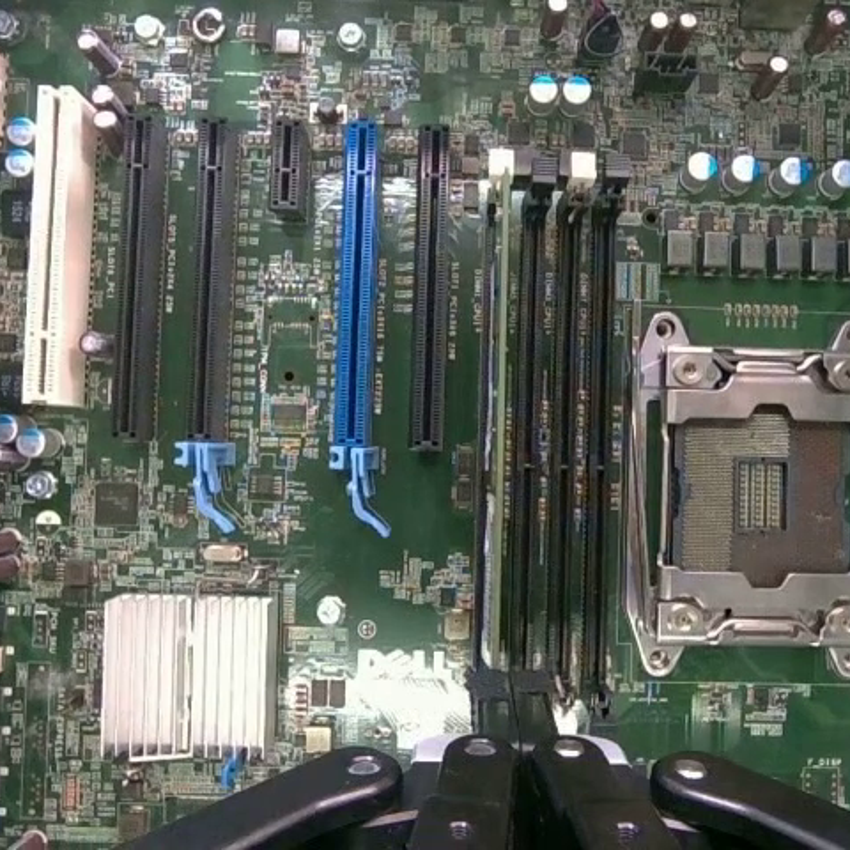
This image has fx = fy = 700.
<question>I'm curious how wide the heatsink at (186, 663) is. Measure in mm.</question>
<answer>Approx. 46mm</answer>
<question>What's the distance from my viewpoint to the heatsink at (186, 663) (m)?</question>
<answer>Approx. 0.189m</answer>
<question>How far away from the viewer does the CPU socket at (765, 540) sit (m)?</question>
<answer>Approx. 0.200m</answer>
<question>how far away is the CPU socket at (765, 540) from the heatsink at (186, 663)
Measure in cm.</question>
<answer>Approx. 16.6cm</answer>
